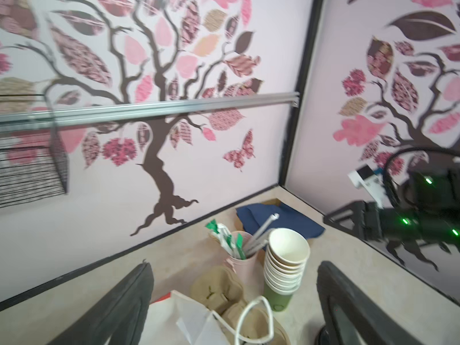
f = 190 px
| the paper cup at pixel 288,245 lateral offset from the jaws | Right: 131 mm |
| the paper cup at pixel 288,245 forward distance from tips along the approach axis | 260 mm |
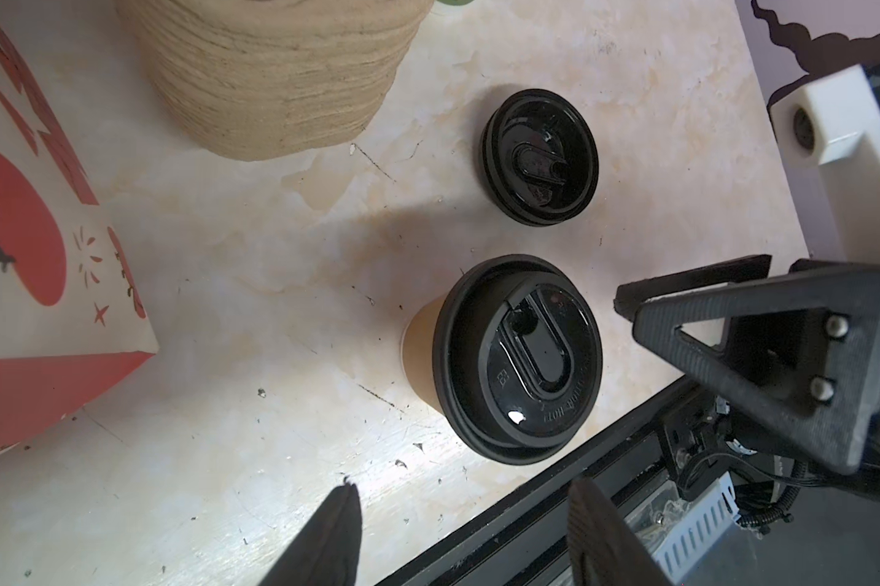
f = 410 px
| the black lid at pixel 538,148 lateral offset from the jaws | Right: 59 mm |
| the black lid at pixel 538,148 forward distance from tips along the approach axis | 253 mm |
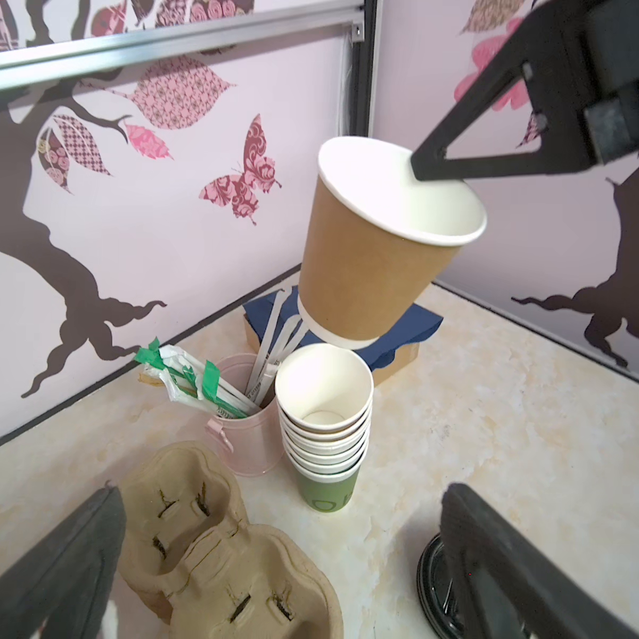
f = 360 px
| the paper cup at pixel 391,227 lateral offset from the jaws | Right: 49 mm |
| the paper cup at pixel 391,227 forward distance from tips along the approach axis | 88 mm |
